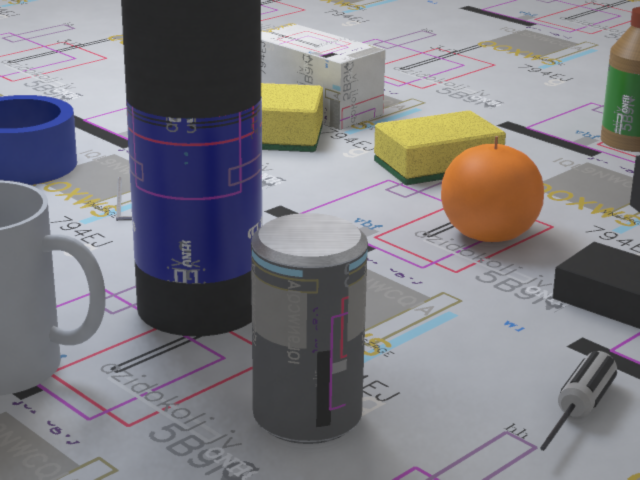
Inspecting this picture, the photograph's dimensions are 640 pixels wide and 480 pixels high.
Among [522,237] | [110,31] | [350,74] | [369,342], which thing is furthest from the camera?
[110,31]

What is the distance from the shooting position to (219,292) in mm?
866

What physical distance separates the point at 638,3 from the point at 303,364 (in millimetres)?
1094

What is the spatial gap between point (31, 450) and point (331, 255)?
21.0cm

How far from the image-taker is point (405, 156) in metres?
1.107

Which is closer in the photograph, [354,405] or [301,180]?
[354,405]

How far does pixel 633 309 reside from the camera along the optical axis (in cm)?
89.1

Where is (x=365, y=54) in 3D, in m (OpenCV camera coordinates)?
(0.043, -0.176, 1.234)

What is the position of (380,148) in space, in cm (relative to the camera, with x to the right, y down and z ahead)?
(5.3, -8.1, 115.0)

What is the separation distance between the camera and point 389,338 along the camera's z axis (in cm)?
87.8

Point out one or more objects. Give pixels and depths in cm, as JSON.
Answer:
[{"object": "mug", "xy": [35, 290], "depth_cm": 79.4}, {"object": "screwdriver", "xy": [584, 389], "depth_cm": 78.3}]

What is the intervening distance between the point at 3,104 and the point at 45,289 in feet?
1.321

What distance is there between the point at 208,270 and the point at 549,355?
232 millimetres

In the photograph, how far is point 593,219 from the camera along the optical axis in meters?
1.059

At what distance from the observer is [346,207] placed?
3.525ft

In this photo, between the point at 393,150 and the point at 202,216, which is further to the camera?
the point at 393,150

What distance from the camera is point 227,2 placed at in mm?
787

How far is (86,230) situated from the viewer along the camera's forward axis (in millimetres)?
1027
